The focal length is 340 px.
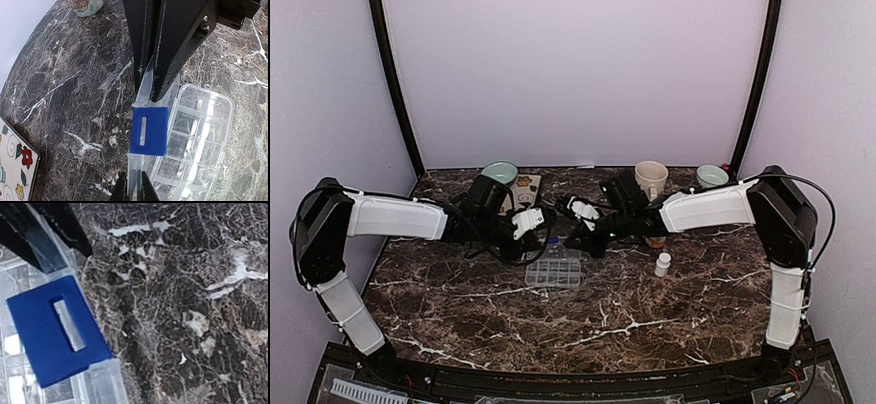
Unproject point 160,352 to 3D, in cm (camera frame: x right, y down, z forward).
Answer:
(1.4, 2.7, 18.7)

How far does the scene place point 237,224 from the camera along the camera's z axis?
0.210 m

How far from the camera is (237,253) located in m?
0.203

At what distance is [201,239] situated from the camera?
0.682ft

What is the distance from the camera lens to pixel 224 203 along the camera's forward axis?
216 millimetres

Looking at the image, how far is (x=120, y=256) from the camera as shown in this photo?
8.16 inches

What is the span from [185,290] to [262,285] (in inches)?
1.87

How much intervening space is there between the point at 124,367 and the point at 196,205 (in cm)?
11.4

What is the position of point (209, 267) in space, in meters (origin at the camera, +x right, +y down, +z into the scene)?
(0.045, -0.021, 0.201)

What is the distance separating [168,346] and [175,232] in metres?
0.073

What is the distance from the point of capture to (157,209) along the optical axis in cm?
21.7

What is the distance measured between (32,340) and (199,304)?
0.129 meters

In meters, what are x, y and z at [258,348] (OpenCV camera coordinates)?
(0.070, 0.027, 0.183)

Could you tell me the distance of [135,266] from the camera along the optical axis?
20.4 centimetres

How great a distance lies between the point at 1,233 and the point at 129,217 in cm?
13.0

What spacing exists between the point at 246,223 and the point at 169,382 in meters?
0.113

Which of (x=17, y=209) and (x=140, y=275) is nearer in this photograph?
(x=17, y=209)

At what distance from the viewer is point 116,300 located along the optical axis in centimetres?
19.8

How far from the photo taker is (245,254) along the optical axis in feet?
0.666
